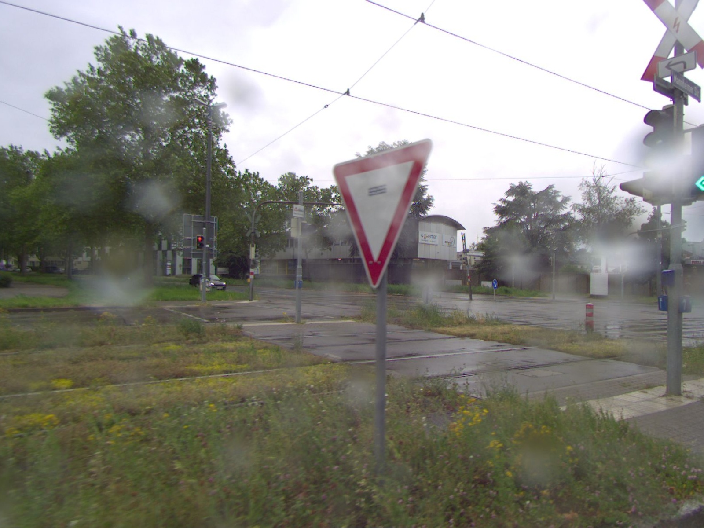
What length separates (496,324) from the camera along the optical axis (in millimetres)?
12303

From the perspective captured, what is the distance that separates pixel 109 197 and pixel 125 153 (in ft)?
11.4

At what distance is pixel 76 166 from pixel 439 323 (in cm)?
2932

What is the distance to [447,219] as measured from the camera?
6170 centimetres

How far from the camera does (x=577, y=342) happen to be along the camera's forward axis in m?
9.23

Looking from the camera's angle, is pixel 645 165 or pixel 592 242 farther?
pixel 592 242

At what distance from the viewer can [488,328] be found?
1124cm

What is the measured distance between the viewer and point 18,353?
23.1 feet

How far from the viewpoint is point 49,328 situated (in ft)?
28.4

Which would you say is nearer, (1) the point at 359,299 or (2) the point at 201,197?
(1) the point at 359,299

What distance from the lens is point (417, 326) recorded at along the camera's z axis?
12.1 metres

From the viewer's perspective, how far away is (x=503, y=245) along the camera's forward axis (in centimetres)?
4743

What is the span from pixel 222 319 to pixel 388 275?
28.7ft

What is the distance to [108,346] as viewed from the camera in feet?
25.5

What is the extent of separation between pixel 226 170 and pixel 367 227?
3260cm

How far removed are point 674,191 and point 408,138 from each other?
496 cm

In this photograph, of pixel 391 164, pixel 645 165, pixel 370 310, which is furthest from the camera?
pixel 645 165

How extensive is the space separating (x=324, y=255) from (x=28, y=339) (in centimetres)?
826

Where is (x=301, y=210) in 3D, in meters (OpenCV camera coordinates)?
(-1.47, -1.51, 12.74)

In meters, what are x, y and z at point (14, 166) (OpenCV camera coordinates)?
(-46.17, -12.89, 61.70)

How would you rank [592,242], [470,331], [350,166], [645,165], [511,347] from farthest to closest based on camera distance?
[592,242]
[470,331]
[511,347]
[645,165]
[350,166]

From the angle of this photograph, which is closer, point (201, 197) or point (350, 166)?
point (350, 166)

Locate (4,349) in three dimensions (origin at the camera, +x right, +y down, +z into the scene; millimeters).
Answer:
(-5825, 1380, 7533)
